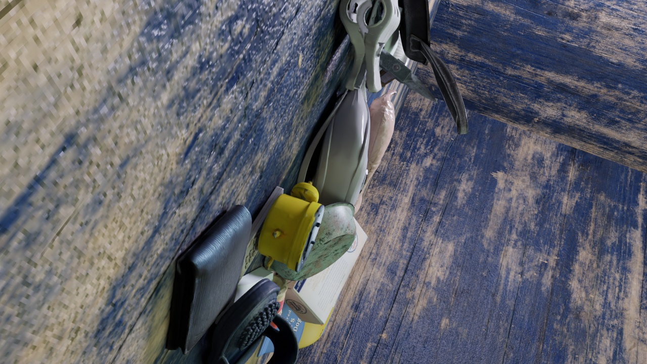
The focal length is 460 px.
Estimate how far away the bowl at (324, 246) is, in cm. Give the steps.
Opposite edges: (352, 205), (283, 278)
Actual span across the line of sight ≈ 14.5 cm
Apparent span = √((352 - 283)² + (278 - 205)²) = 100 px
Distance from the camera = focal length × actual span / apparent span = 460 × 14.5 / 100 = 66.7 cm
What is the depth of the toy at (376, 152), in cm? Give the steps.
Opposite edges: (374, 99), (357, 212)
Actual span across the line of sight ≈ 23.4 cm
Apparent span = √((374 - 357)² + (212 - 99)²) = 114 px
Distance from the camera = focal length × actual span / apparent span = 460 × 23.4 / 114 = 94.4 cm
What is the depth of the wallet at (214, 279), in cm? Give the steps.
Opposite edges: (232, 207), (185, 353)
Actual span across the line of sight ≈ 13.3 cm
Apparent span = √((232 - 185)² + (353 - 207)²) = 153 px
Distance from the camera = focal length × actual span / apparent span = 460 × 13.3 / 153 = 40.0 cm
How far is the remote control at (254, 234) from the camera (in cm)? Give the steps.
Opposite edges: (277, 186), (240, 276)
Actual span across the line of sight ≈ 11.1 cm
Apparent span = √((277 - 240)² + (276 - 186)²) = 97 px
Distance from the camera = focal length × actual span / apparent span = 460 × 11.1 / 97 = 52.6 cm
